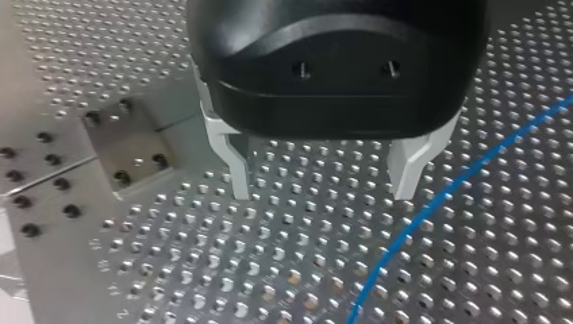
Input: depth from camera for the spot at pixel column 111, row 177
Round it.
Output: 13 inches.
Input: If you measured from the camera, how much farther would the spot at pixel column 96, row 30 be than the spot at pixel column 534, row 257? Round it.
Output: 7 inches.
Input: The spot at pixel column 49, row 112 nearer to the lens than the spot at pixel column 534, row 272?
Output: Nope.
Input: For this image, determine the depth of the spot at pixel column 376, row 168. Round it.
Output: 13 inches.
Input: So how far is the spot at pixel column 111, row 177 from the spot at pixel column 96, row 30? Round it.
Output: 9 inches.
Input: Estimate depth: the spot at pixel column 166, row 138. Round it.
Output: 14 inches.
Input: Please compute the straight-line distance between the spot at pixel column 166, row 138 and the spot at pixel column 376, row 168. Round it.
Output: 7 inches.
